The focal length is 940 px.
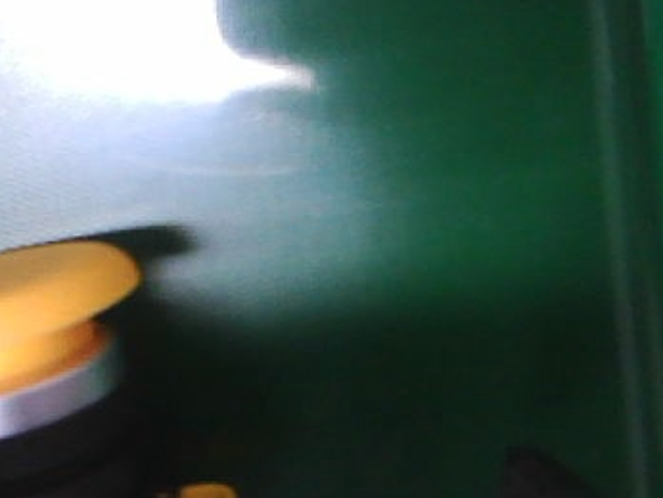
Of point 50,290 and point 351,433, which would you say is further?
point 351,433

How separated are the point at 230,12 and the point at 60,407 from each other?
0.198 ft

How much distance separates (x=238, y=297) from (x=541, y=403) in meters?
0.048

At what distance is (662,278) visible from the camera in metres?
0.145

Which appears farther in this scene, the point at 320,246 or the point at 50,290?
the point at 320,246

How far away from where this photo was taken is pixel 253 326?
144mm

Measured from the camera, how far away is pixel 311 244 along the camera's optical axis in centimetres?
14.1

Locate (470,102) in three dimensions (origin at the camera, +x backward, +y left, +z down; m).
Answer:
(-0.137, -0.019, -0.021)

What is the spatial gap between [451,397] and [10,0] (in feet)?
0.289

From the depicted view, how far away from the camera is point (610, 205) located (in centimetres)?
14.0

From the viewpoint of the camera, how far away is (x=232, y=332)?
0.144 m

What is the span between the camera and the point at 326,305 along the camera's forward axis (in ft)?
0.469

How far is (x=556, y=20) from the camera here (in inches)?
5.31

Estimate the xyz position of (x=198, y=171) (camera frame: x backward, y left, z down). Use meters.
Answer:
(-0.139, 0.020, -0.012)

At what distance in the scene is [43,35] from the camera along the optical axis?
0.136m

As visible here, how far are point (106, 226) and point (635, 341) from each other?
8.0 centimetres

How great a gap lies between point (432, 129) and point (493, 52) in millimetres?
13

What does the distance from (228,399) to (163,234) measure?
0.028m

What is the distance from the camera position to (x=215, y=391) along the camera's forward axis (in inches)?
5.74

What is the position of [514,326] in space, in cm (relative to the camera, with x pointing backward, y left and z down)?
(-14.3, -2.7, 1.1)
